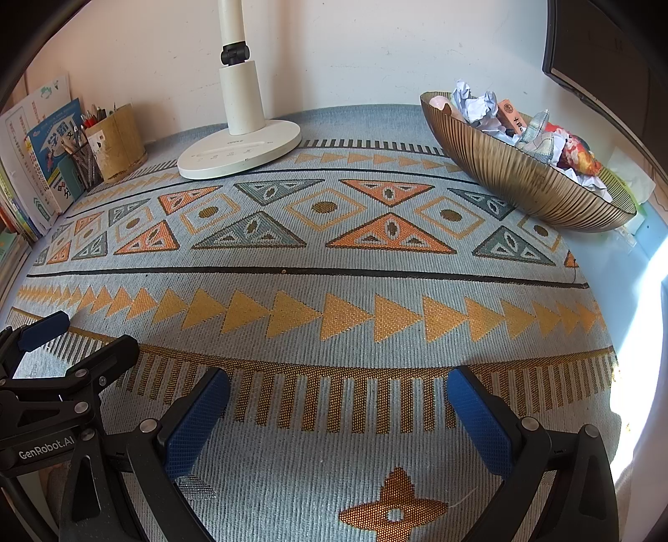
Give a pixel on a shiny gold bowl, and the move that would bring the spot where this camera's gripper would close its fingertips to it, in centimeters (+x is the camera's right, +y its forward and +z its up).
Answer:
(522, 184), offset (14.8, 2.3, 12.3)

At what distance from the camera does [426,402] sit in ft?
0.349

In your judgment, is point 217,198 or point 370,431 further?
point 217,198

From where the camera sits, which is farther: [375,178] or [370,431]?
[375,178]

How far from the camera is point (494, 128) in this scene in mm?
191

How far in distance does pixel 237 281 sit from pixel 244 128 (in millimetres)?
239

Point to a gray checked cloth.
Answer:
(537,136)

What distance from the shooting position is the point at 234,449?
0.094 m

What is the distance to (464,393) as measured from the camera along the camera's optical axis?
0.305 feet

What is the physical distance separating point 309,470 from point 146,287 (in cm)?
16.3

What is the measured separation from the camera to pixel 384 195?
20.3 cm

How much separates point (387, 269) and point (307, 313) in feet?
0.183

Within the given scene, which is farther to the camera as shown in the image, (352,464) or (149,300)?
(149,300)

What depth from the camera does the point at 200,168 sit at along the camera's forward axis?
23.1 centimetres

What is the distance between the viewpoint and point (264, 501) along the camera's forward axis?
80mm

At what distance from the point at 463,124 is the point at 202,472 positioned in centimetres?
27.2

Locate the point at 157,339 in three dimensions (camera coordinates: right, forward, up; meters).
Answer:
(-0.109, 0.127, -0.028)

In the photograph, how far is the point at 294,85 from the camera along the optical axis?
29.5 cm

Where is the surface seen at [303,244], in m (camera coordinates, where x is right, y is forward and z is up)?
(-0.022, 0.169, 0.032)
